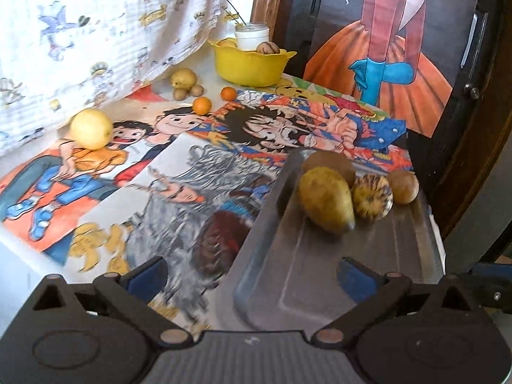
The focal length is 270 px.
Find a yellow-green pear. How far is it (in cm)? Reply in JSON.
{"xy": [325, 200], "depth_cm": 24.3}
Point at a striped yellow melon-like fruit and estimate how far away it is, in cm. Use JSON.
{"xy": [372, 197], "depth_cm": 26.5}
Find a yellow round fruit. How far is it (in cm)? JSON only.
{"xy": [91, 128], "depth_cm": 27.8}
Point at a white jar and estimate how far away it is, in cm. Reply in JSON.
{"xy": [252, 36], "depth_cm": 52.7}
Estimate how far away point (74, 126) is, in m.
0.271
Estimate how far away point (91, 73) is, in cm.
26.5
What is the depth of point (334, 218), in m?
0.245
